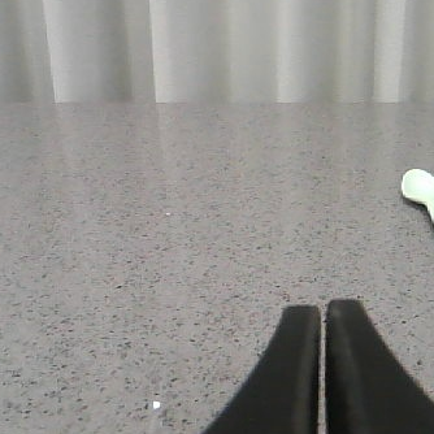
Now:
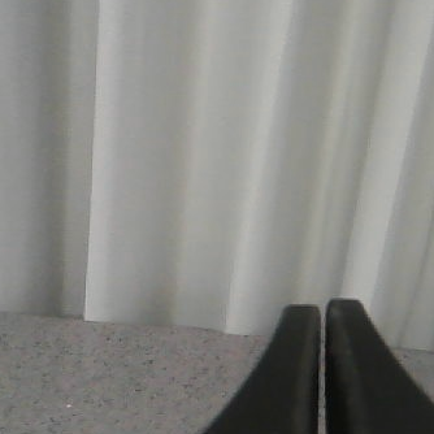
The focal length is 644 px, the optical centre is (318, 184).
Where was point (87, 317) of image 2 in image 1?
[157, 100]
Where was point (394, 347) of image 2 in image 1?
[430, 107]
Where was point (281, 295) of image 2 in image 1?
[323, 72]
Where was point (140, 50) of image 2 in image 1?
out of view
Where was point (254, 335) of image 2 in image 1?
[303, 103]
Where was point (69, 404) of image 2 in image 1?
[154, 134]
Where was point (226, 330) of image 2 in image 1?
[278, 101]
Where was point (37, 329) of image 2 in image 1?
[117, 108]
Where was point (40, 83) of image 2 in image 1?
out of view
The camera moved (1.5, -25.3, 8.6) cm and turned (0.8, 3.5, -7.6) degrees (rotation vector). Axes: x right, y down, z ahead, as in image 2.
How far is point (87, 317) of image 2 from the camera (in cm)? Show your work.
Match in image 1: (157, 100)
Lens distortion: small
Corrected for the turn = (157, 100) rotated by (-0.8, -3.5, 7.6) degrees = (127, 84)
Parallax in y = 84 − 317 = -233 px
Pixels from centre = 84 − 184 = -100 px
Depth = (focal length × move down − pixels from centre × move ahead) / parallax = (644 × (-25.3) − (-100) × 8.6) / (-233) = (-16293.2 − (-860)) / (-233) = -15433.2 / (-233) = 66.2 cm
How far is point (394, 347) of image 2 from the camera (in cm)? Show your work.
Match in image 1: (430, 107)
Lens distortion: small
Corrected for the turn = (430, 107) rotated by (-0.8, -3.5, 7.6) degrees = (398, 129)
Parallax in y = 129 − 347 = -218 px
Pixels from centre = 129 − 184 = -55 px
Depth = (focal length × move down − pixels from centre × move ahead) / parallax = (644 × (-25.3) − (-55) × 8.6) / (-218) = (-16293.2 − (-473)) / (-218) = -15820.2 / (-218) = 72.6 cm
